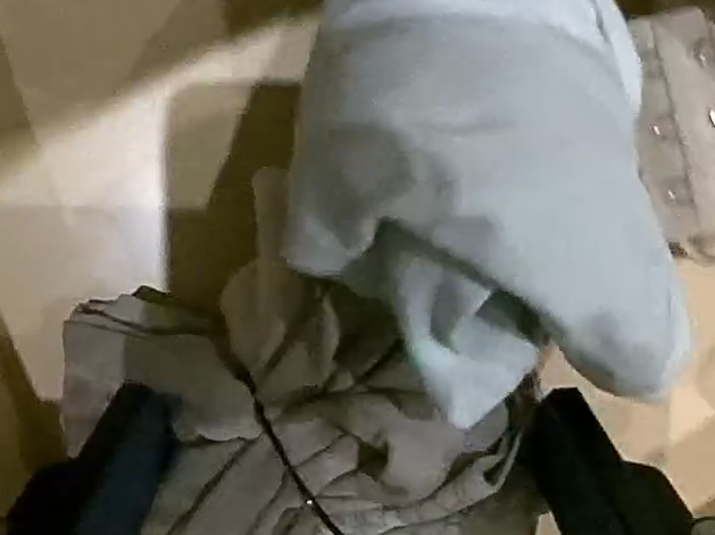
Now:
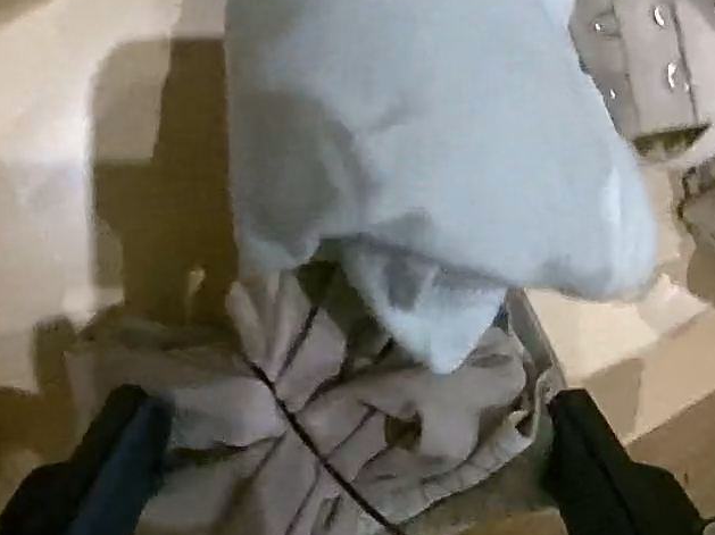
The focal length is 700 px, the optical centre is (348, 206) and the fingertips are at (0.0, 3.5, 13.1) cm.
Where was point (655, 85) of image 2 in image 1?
[713, 186]
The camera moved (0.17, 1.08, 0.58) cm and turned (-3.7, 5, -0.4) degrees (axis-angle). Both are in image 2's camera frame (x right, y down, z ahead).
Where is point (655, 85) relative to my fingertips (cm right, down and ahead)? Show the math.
In image 1: (713, 186)
Lens distortion: too large to triangulate
Depth ≈ 12.1 cm
Right of the camera ≈ 5.8 cm
Down from the camera ≈ -2.3 cm
From the fingertips = (right, down, depth) − fingertips = (5.8, -2.3, 12.1) − (0.0, 3.5, 13.1) = (5.8, -5.8, -1.0) cm
Would closing now pinch that exact spot? no
